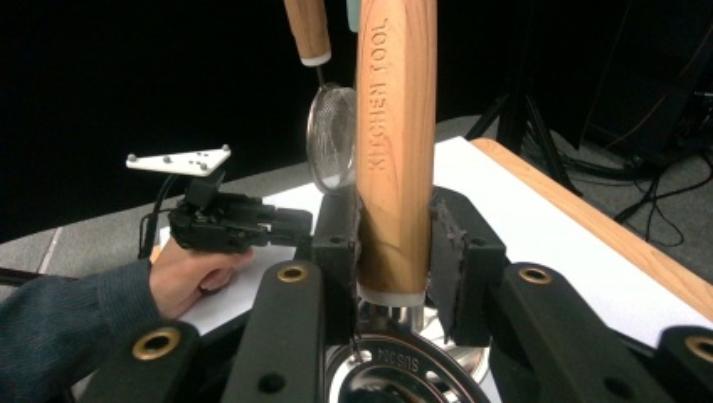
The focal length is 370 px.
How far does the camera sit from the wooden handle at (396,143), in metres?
Around 0.097 metres.
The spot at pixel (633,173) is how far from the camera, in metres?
1.452 metres or so.
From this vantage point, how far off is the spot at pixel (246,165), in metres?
It's roughly 1.445 metres from the lens.
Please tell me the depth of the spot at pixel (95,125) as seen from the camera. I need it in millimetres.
1158 millimetres or so.
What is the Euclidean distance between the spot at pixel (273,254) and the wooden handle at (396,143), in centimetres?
Just about 39.5 centimetres.
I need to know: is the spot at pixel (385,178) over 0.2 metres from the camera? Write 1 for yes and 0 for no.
0
